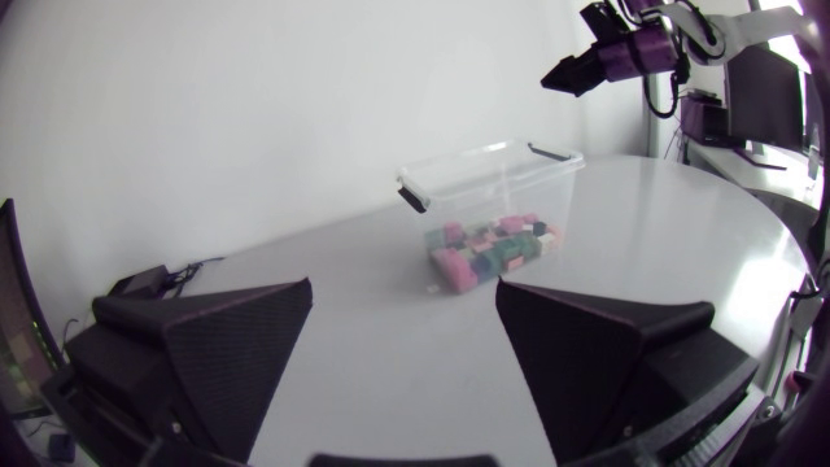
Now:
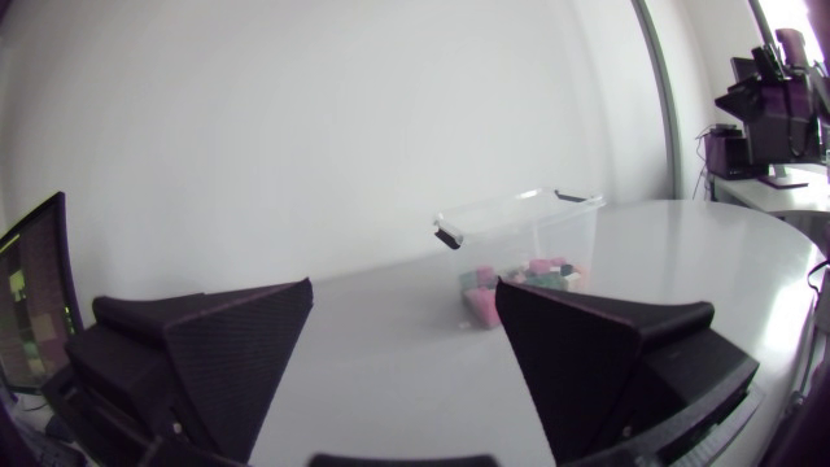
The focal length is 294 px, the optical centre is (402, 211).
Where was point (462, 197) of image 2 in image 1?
[426, 145]
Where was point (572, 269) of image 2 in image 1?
[545, 228]
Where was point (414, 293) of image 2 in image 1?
[378, 251]
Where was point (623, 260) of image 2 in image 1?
[596, 219]
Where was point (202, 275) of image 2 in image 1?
[161, 246]
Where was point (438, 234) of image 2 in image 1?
[402, 192]
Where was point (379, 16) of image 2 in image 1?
out of view
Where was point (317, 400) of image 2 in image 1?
[287, 381]
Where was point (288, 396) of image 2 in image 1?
hidden
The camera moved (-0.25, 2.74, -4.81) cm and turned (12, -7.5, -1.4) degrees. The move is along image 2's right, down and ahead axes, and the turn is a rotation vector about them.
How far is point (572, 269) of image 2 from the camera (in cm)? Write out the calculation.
Same point in image 1: (545, 228)
Lens distortion: too large to triangulate
Depth by eye ≈ 45.0 cm
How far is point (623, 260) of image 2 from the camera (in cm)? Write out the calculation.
Same point in image 1: (596, 219)
Lens distortion: too large to triangulate
Depth by eye ≈ 51.5 cm
